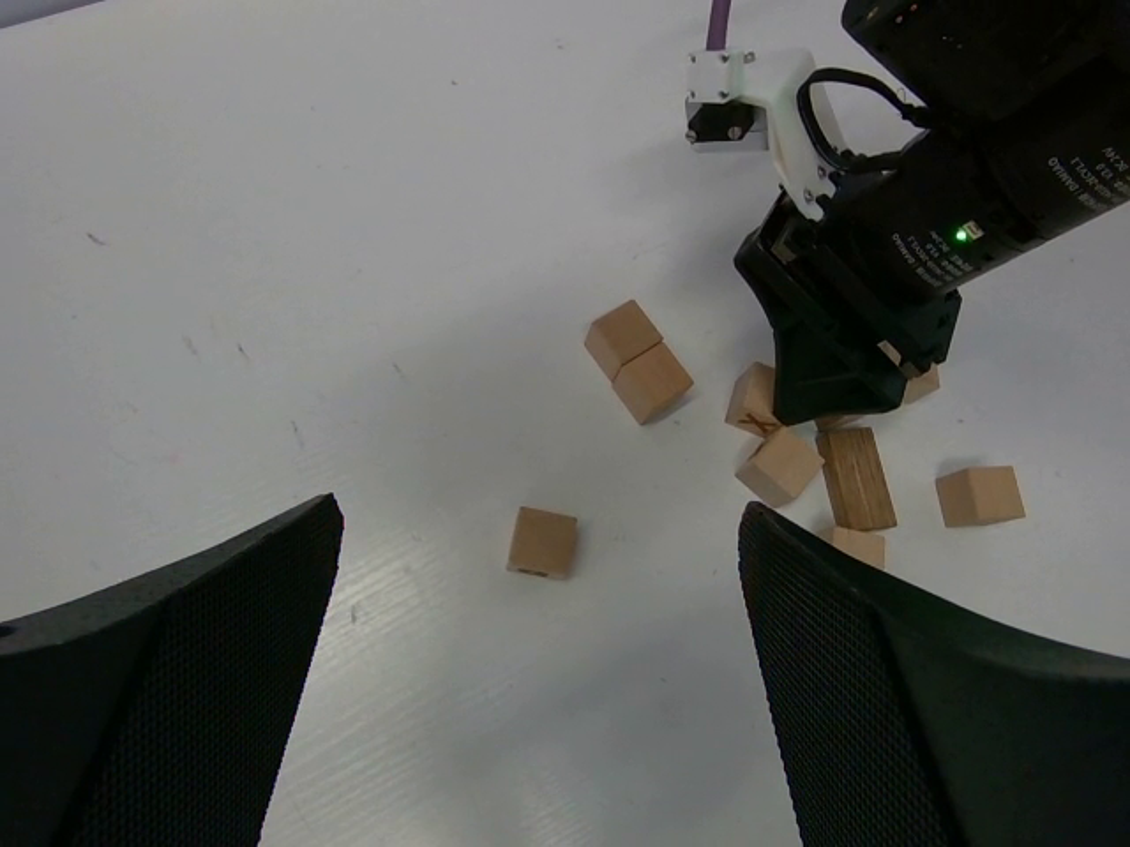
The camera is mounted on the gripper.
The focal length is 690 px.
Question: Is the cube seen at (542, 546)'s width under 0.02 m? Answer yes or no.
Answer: No

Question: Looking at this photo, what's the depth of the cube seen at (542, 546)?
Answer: Around 0.347 m

